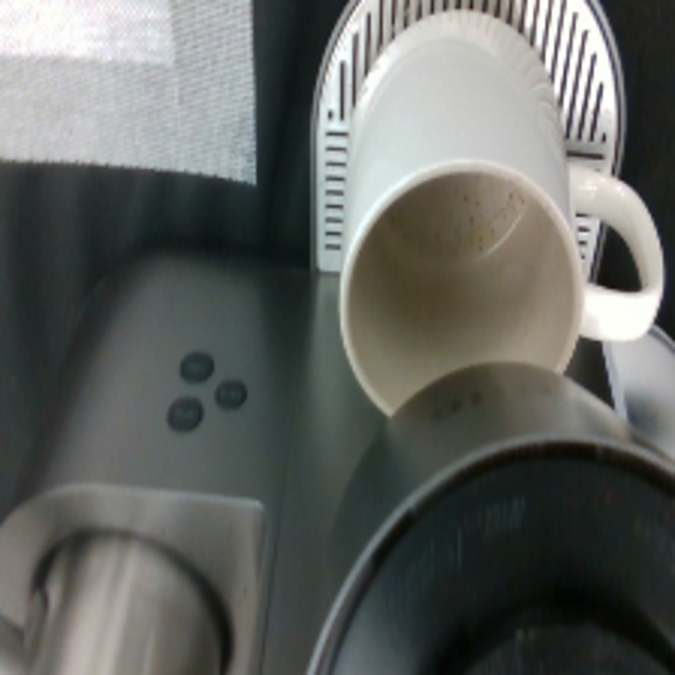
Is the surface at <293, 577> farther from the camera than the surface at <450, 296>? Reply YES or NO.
NO
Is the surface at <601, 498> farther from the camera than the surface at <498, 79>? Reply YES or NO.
NO
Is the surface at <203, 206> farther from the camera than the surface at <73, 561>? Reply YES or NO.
YES
